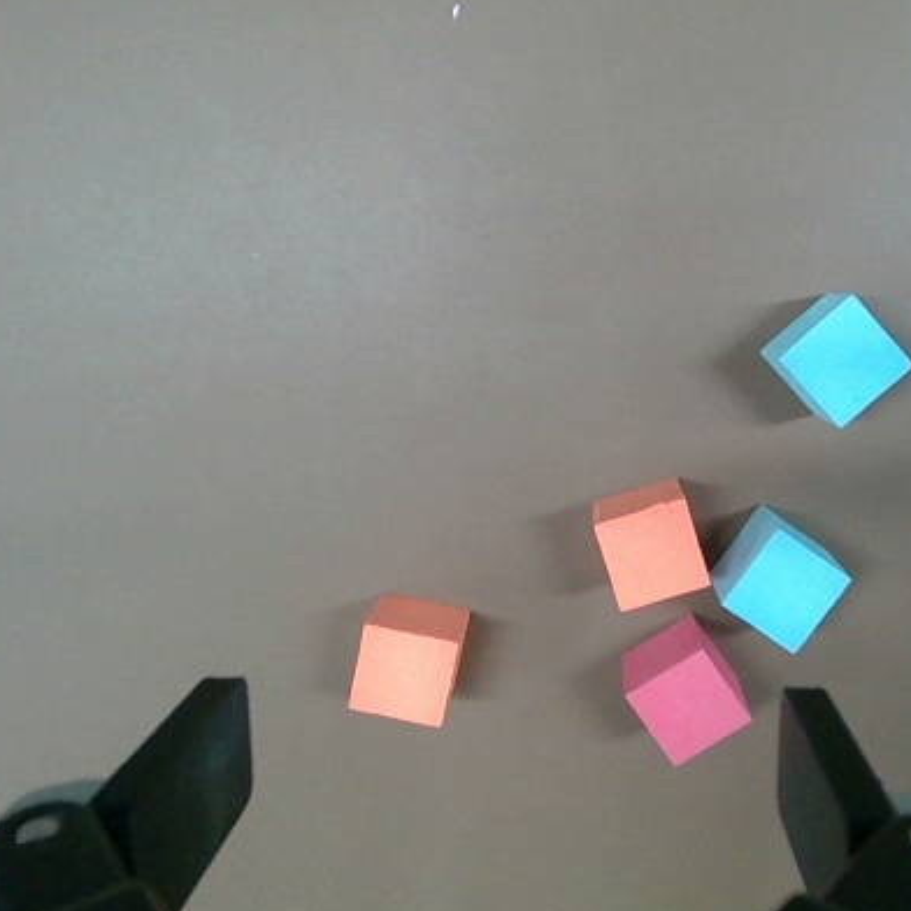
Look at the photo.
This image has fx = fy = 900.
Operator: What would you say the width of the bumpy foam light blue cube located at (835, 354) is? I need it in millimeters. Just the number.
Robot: 64
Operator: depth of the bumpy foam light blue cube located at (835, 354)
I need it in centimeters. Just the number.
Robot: 54.4
